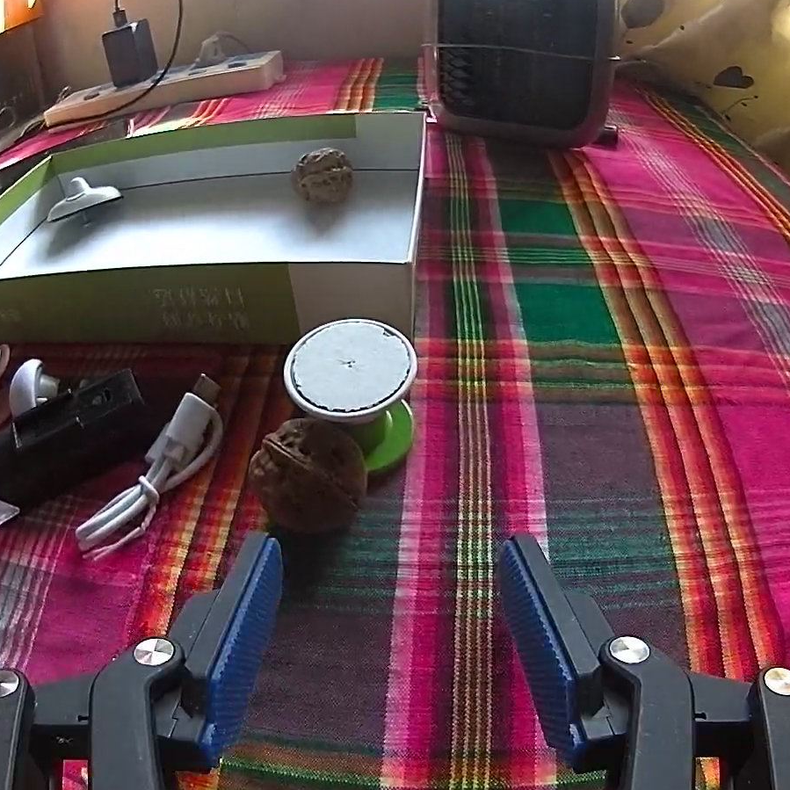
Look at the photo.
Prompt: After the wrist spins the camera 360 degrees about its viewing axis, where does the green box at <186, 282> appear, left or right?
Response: left

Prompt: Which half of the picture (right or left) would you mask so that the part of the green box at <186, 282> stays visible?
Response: right

